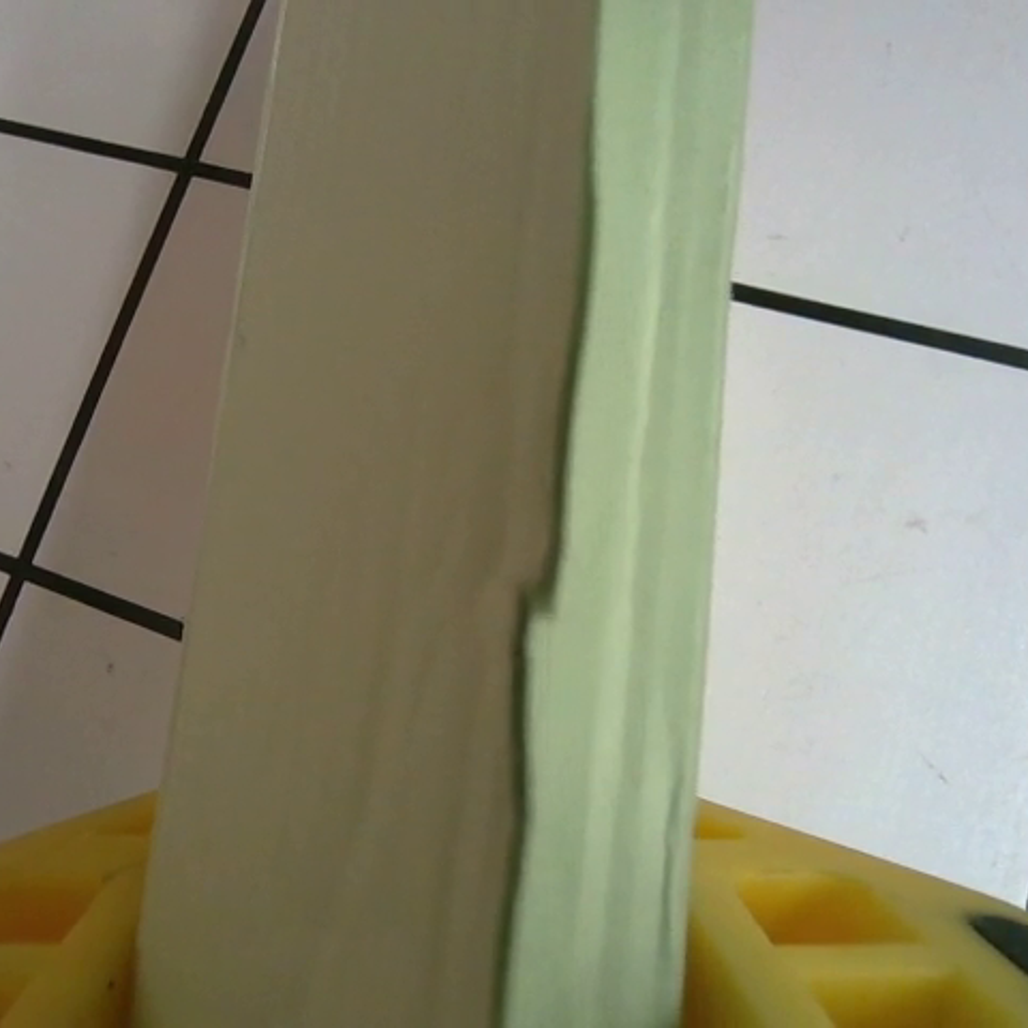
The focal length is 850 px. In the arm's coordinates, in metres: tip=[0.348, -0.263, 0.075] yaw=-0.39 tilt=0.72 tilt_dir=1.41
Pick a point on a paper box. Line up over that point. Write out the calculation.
Paper box: pixel (410, 429)
Where the gripper would land: (417, 827)
Error right in the image: about 0.007 m
Error up in the image: about 0.032 m
Image right, in the arm's axes = (cos(yaw), sin(yaw)) = (cos(-0.39), sin(-0.39)) = (0.925, -0.380)
Image up, in the arm's axes = (-sin(yaw), cos(yaw)) = (0.380, 0.925)
Move = error right * image right + error up * image up = 0.007 * (0.925, -0.380) + 0.032 * (0.380, 0.925) = (0.019, 0.027) m
Target = tip + move = (0.348, -0.263) + (0.019, 0.027) = (0.367, -0.236) m
Distance to move = sqrt(0.019^2 + 0.027^2) = 0.033 m
Lined up to begin with (within 0.02 m)? 0.033 >= 0.02, so no
